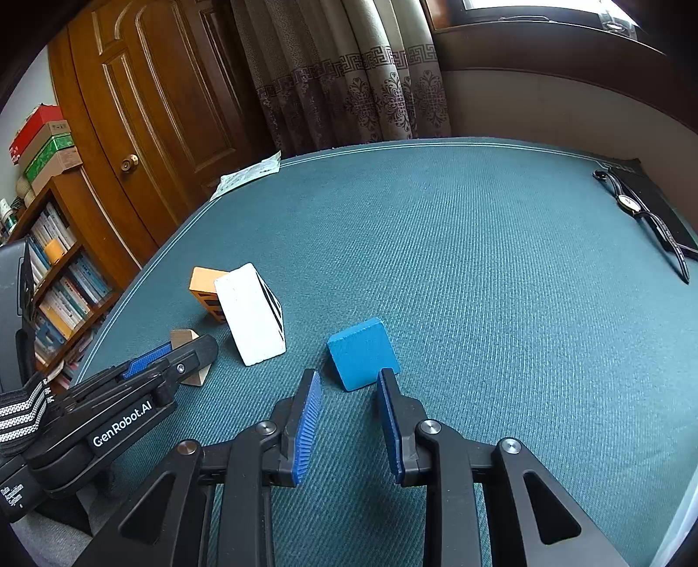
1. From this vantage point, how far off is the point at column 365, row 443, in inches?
About 4.4 inches.
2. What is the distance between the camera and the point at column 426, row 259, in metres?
About 0.178 metres.
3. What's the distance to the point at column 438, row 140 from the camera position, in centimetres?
About 33.2 centimetres.
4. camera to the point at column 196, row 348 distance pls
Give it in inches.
About 5.8 inches.
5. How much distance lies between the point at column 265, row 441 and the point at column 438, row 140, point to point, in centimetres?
About 42.1 centimetres.
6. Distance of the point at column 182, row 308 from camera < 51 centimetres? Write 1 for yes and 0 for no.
1
